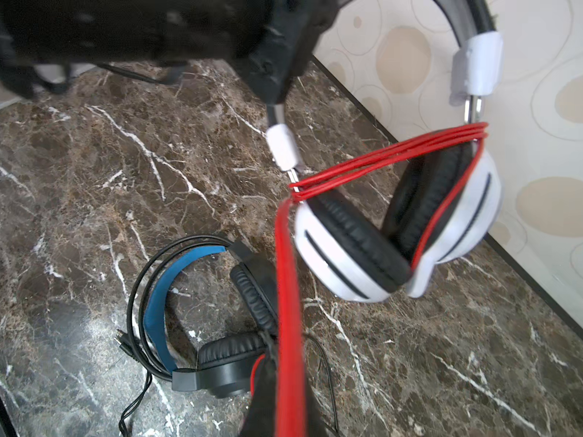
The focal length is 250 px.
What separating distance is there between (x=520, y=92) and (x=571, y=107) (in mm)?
57

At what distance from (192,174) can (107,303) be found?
8.74 inches

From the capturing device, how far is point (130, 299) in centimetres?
32.1

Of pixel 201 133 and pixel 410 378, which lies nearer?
pixel 410 378

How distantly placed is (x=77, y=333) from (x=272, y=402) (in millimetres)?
405

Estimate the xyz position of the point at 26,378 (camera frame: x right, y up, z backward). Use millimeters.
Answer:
(-343, -194, -306)

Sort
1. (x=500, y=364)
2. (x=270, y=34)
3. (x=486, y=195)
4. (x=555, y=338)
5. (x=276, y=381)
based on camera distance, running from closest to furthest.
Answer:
(x=276, y=381), (x=270, y=34), (x=486, y=195), (x=500, y=364), (x=555, y=338)

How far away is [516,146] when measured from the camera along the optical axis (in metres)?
0.390

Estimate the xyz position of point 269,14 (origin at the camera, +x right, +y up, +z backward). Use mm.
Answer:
(-11, 98, -124)

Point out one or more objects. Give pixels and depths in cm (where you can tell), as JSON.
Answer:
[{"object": "red cord", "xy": [288, 302]}, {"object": "white headset", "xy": [342, 257], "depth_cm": 15.9}, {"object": "black headset", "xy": [233, 363], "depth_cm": 26.0}]

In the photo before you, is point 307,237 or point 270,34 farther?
point 307,237

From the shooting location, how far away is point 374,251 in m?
0.155

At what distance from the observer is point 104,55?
9.1cm

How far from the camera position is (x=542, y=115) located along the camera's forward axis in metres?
0.348

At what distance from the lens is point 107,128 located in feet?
1.400

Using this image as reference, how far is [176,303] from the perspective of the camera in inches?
14.08

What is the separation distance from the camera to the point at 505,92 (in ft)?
1.190

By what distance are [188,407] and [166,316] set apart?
0.115 m
